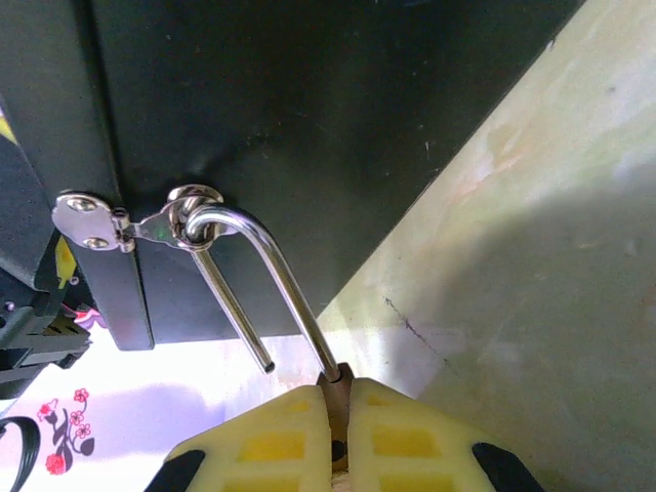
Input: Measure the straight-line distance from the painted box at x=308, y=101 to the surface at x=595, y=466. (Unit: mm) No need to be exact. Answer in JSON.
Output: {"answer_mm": 75}
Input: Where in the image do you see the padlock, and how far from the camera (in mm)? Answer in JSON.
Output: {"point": [336, 384], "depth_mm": 88}
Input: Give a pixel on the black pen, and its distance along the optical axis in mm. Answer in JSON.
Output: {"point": null, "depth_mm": null}
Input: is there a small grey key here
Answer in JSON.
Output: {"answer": false}
